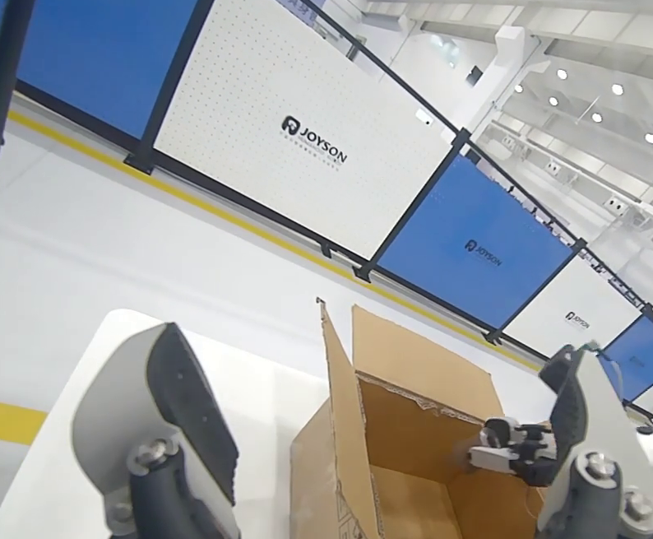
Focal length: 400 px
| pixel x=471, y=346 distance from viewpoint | 3.0 m |
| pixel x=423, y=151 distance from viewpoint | 2.5 m |
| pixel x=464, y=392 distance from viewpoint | 0.6 m |
